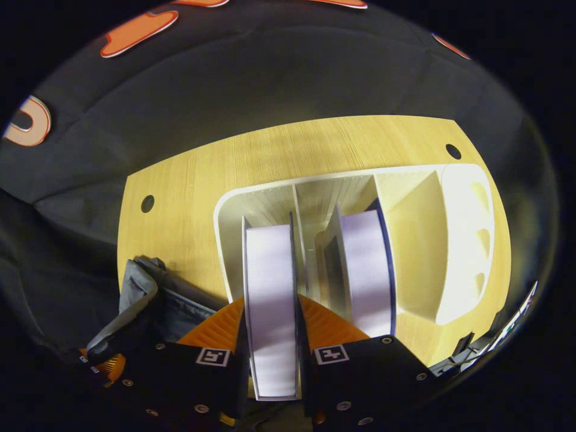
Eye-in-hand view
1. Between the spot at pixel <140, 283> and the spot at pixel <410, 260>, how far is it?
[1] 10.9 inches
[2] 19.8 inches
2
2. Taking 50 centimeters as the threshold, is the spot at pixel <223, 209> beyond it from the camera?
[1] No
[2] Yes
1
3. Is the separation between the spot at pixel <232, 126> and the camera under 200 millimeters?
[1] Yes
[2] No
2
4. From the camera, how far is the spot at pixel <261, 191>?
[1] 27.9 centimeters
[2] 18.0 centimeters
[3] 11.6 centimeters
2
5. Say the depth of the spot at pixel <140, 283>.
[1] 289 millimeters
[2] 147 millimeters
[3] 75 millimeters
1
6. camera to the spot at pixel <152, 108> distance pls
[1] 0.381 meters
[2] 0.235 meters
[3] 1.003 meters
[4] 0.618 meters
2
